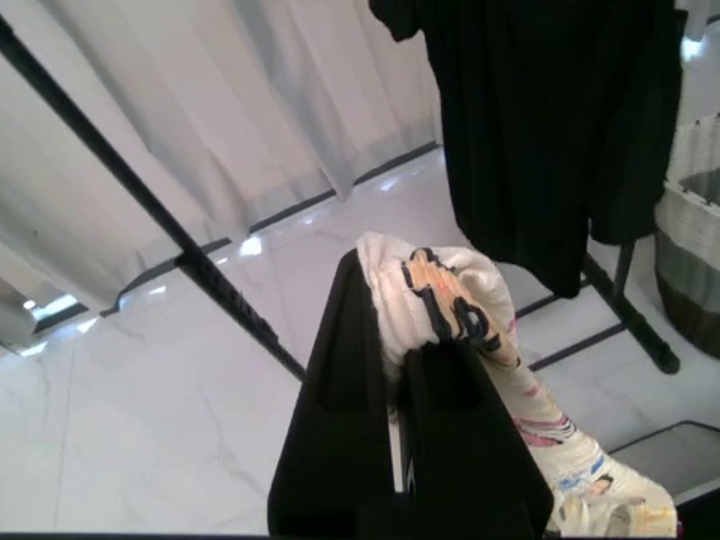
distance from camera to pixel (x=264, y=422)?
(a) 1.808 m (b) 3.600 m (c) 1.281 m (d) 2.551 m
c
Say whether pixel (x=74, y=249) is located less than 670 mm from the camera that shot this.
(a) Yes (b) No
b
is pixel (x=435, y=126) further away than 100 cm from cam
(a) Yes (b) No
a
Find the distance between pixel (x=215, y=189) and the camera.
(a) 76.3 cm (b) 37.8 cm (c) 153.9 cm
c
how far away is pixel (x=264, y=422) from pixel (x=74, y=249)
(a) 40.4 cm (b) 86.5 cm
b
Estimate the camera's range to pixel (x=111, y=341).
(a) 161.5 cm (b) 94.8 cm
a
